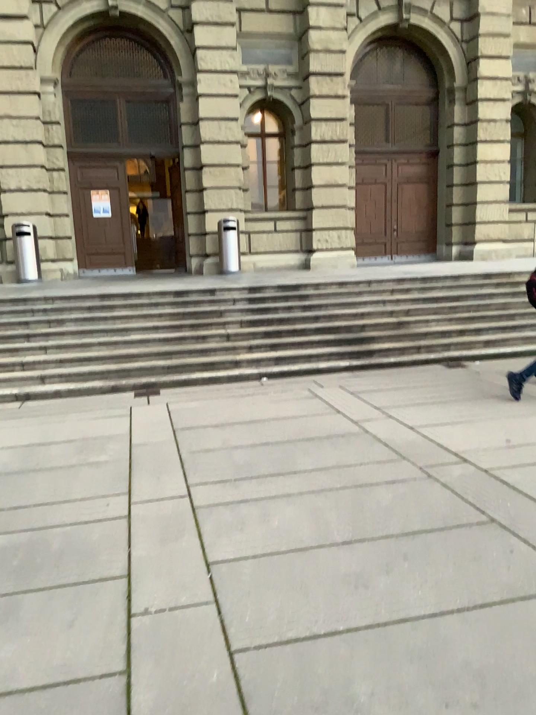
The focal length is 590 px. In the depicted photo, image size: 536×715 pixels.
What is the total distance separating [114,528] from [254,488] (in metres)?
0.96

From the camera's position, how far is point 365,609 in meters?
2.61

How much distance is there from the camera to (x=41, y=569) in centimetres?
306

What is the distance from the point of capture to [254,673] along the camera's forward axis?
2.23 m

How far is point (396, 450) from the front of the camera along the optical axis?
15.2ft

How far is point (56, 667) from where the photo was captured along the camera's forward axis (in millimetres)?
2309

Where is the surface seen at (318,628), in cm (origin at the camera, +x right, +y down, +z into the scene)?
(22, 117, 248)

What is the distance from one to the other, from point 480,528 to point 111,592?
2000 millimetres

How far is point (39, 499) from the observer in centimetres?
397

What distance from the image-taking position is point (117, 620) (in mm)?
2594

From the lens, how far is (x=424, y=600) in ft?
8.69

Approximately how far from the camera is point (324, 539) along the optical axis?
326 cm

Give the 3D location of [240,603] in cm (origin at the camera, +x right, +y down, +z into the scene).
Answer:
(-12, 115, 268)

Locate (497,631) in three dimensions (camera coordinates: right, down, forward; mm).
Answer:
(942, 1152, 2426)

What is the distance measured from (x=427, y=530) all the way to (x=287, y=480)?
43.7 inches
